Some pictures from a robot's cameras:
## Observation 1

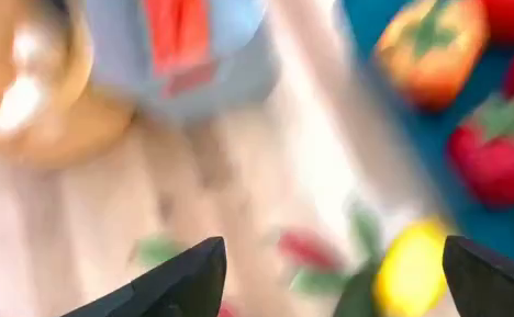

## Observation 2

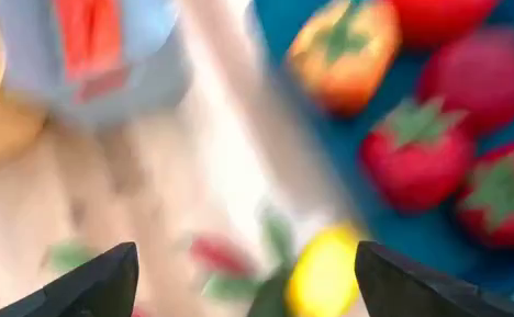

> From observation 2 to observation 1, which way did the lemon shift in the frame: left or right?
right
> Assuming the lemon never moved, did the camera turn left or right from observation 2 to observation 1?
left
